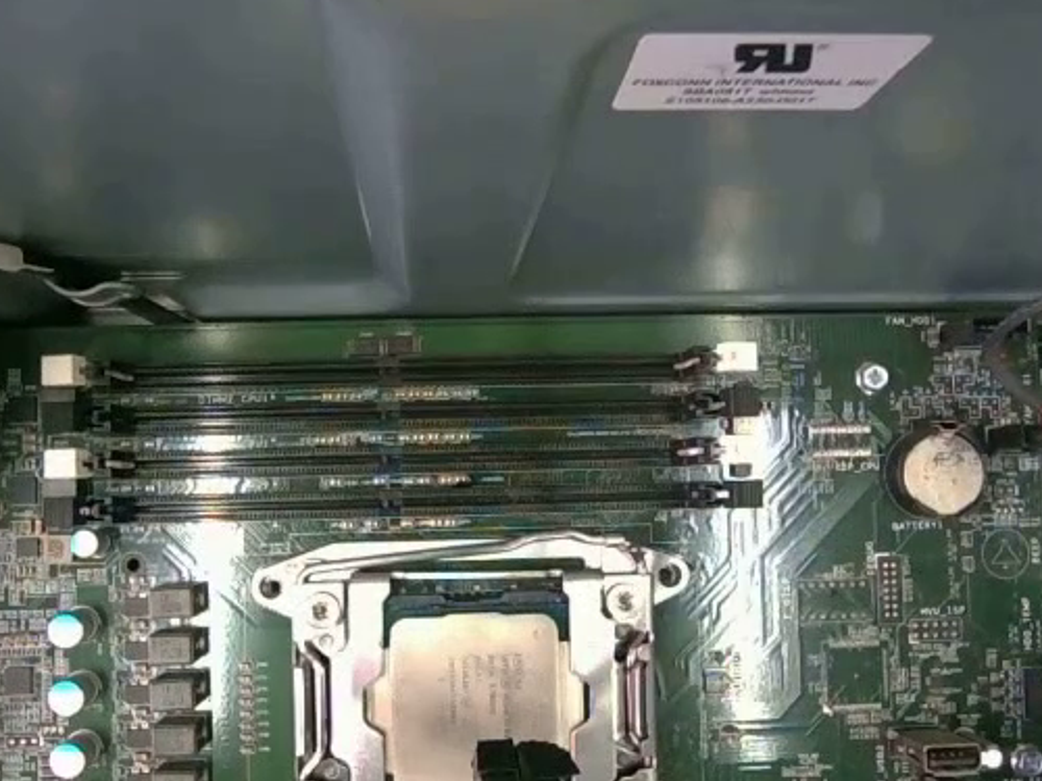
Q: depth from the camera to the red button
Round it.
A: I don't see any red button in this image.
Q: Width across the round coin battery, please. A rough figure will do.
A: That'd be about 24 mm.
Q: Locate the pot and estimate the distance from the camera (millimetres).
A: I don't see the pot anywhere in the frame.
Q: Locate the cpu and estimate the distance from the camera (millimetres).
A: (482, 686), 187 mm
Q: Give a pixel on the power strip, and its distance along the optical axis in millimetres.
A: I don't see any power strip in this image.
